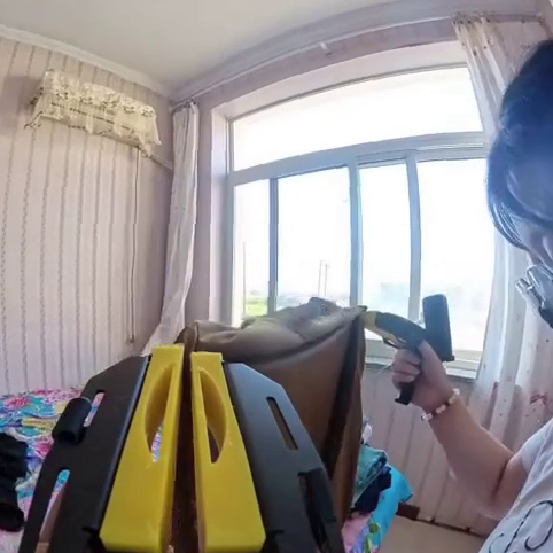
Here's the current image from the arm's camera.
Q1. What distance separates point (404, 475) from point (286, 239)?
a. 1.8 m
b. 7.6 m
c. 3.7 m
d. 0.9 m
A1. a.

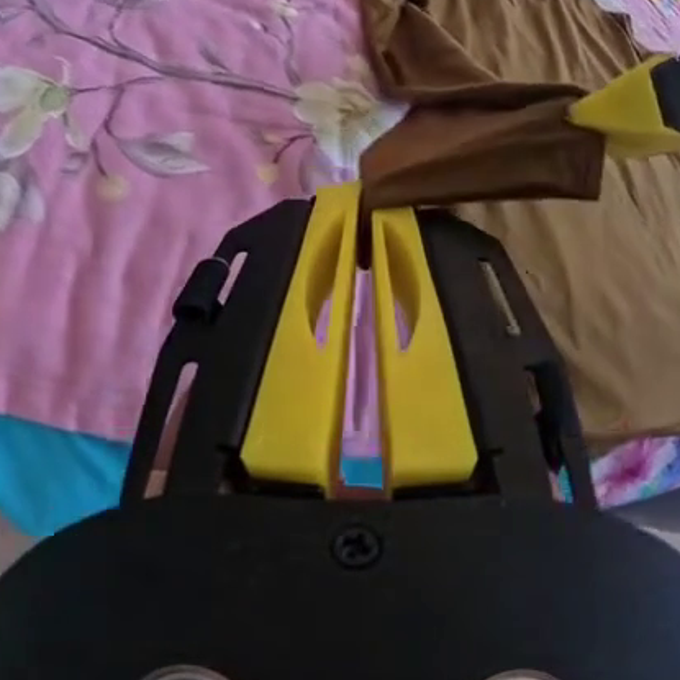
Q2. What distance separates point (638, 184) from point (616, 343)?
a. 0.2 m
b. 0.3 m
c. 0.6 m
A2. a.

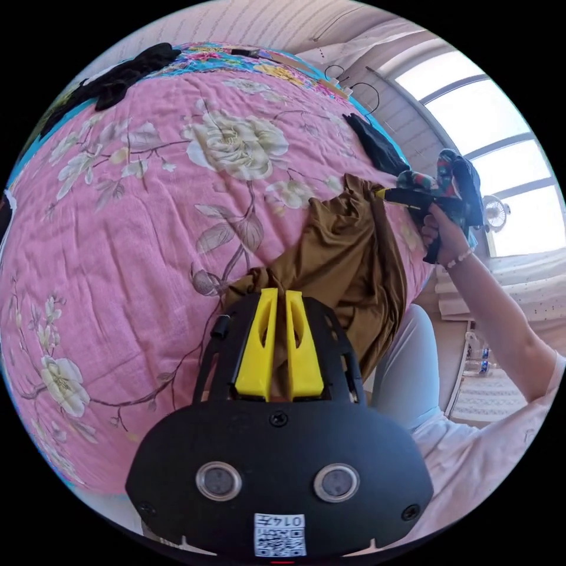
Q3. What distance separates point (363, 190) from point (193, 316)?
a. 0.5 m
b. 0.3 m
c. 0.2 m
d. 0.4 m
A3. d.

